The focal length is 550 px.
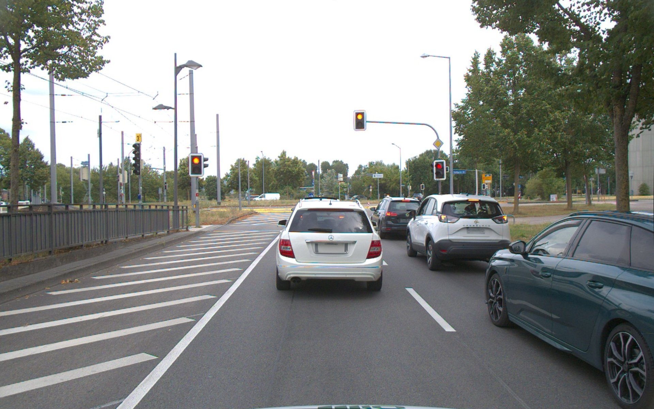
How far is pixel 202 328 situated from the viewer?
6.52 metres

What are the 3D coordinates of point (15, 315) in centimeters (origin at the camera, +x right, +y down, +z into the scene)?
(-410, 140, 712)

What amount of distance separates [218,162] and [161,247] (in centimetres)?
3939

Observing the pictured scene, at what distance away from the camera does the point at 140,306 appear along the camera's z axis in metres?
7.71

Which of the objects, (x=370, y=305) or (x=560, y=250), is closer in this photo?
(x=560, y=250)

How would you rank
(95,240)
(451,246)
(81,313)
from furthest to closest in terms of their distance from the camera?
(95,240) → (451,246) → (81,313)

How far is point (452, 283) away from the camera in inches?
395

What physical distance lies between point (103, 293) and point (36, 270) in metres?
1.93

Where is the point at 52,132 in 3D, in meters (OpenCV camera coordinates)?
(-16.79, -3.96, 33.07)

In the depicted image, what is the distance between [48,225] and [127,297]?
10.9 ft

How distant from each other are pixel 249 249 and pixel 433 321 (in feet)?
31.1

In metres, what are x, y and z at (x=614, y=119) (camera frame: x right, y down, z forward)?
(5.62, -1.55, 10.96)

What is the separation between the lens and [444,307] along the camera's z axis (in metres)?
7.84

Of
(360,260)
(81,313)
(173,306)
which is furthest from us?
(360,260)

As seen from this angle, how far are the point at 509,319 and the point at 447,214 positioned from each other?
490 centimetres

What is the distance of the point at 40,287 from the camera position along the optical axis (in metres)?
8.70

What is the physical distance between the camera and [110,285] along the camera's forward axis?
9548 mm

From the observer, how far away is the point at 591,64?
1132 cm

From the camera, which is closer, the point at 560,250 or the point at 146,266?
the point at 560,250

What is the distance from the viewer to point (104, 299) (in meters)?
8.16

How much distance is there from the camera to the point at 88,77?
11.1m

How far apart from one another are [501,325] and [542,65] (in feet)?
24.4

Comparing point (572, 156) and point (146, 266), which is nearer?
point (146, 266)
